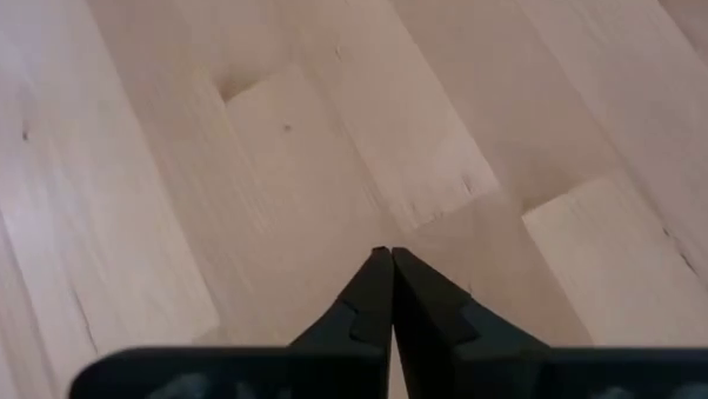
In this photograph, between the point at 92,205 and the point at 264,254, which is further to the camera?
the point at 92,205

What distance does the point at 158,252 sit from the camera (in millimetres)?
186

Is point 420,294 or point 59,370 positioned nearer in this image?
point 420,294

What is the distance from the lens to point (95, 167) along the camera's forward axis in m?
0.199

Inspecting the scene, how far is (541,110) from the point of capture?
156 millimetres

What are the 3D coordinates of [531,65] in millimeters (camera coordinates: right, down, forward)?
(75, -56, 159)

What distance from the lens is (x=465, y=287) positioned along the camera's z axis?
6.07 inches

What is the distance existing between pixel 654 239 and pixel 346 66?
145 mm

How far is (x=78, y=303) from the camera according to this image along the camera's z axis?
0.192m

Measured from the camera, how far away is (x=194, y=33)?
19.4 cm

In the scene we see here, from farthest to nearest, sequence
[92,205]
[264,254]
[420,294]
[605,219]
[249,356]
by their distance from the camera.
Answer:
1. [92,205]
2. [264,254]
3. [605,219]
4. [420,294]
5. [249,356]

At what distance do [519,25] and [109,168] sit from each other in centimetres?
20.8

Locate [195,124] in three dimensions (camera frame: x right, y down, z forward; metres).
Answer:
(-0.078, -0.037, 0.189)

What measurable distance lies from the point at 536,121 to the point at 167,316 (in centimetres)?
18.7

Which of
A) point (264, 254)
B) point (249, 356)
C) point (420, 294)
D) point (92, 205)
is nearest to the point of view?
point (249, 356)

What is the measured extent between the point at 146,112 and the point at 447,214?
0.158m

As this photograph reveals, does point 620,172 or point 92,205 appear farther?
point 92,205

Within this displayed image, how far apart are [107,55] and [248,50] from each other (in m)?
0.082

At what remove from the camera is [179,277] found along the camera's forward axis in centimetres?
18.2

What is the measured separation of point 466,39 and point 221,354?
167mm

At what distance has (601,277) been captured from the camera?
0.145m

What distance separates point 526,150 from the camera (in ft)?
0.512

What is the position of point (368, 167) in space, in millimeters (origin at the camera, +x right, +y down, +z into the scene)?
(7, -14, 169)
